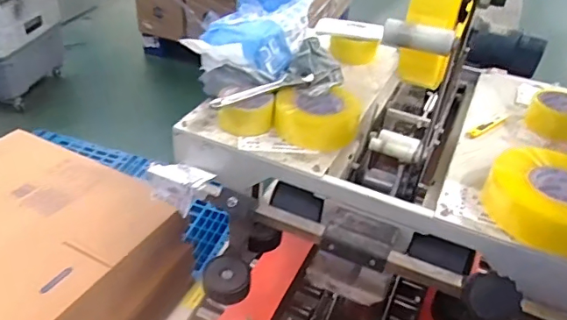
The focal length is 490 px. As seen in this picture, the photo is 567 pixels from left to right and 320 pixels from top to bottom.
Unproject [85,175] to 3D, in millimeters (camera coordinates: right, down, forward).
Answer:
(-487, 39, 1185)

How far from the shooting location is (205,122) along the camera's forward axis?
2.672ft

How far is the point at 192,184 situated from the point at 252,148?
112 millimetres

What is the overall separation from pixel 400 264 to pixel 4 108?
227.3 cm

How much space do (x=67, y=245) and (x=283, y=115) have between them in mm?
560

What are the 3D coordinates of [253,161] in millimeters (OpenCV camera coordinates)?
(-47, 3, 762)

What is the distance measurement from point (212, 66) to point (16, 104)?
1.88 m

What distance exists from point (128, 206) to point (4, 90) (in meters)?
1.56

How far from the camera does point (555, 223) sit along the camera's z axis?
66.3cm

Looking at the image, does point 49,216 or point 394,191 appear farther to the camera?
point 49,216

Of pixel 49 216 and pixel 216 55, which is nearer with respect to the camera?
pixel 216 55

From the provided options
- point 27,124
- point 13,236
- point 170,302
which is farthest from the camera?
point 27,124

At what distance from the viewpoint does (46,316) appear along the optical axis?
85.7 centimetres

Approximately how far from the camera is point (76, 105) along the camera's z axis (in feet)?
8.03

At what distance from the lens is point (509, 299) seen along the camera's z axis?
23.70 inches

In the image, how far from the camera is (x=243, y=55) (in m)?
0.82

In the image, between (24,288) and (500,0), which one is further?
(24,288)

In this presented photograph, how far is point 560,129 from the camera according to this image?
85.7 cm

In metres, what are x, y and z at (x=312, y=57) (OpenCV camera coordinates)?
(0.049, -0.178, 0.878)

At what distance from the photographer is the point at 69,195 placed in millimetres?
1129

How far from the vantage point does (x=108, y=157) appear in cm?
194.3

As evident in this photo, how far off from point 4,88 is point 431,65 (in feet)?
7.28

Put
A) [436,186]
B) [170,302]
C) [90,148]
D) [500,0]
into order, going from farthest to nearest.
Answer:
[90,148] → [170,302] → [436,186] → [500,0]
